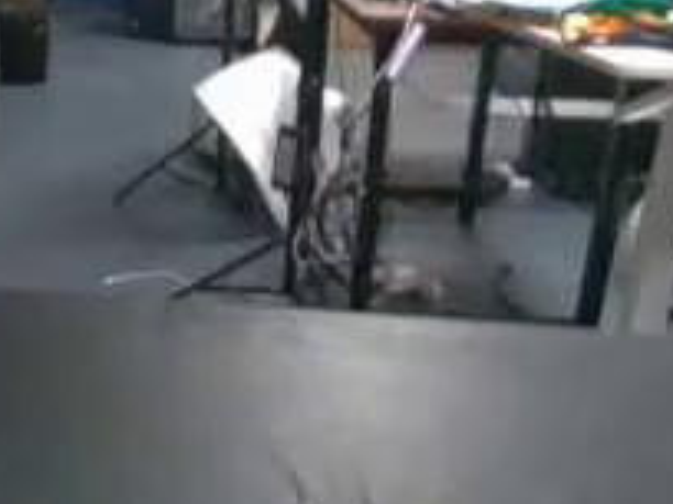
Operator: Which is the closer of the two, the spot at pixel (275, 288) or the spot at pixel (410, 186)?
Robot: The spot at pixel (275, 288) is the nearer one.
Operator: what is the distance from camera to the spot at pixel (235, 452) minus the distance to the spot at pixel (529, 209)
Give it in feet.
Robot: Roughly -10.5 ft.
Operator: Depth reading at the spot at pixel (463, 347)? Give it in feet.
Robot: Close to 2.0 ft.
